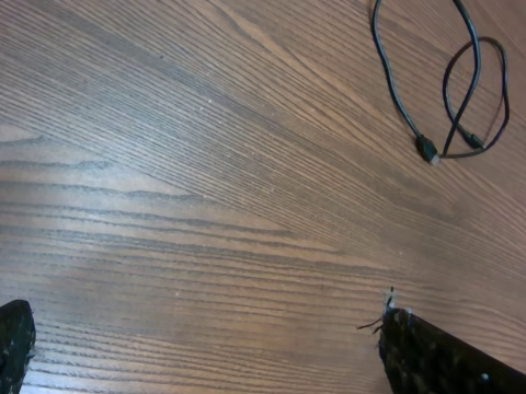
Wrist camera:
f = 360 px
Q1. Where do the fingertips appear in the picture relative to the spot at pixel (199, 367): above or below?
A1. above

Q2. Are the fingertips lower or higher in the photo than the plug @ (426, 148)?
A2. lower

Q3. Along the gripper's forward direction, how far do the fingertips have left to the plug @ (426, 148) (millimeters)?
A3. 328 millimeters

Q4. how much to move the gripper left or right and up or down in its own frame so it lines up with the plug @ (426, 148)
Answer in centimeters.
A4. 25.1 centimeters right and 5.8 centimeters down

